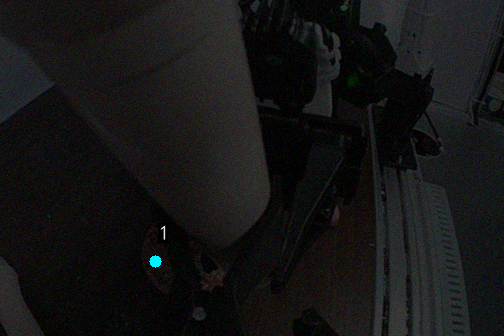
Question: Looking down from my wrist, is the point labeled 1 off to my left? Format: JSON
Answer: {"result": true}

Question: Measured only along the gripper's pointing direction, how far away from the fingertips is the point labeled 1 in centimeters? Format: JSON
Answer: {"result_cm": 17.1}

